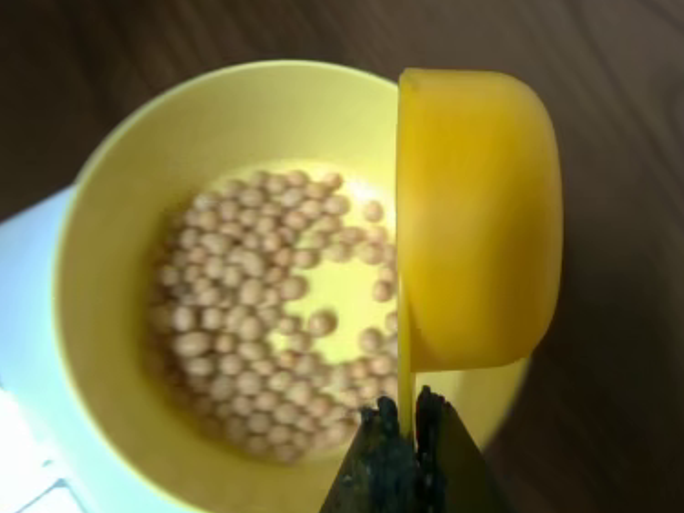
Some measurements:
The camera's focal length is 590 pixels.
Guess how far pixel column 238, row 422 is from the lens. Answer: 6.8 inches
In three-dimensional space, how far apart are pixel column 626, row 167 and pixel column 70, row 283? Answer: 9.7 inches
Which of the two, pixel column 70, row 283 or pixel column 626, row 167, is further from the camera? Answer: Pixel column 626, row 167
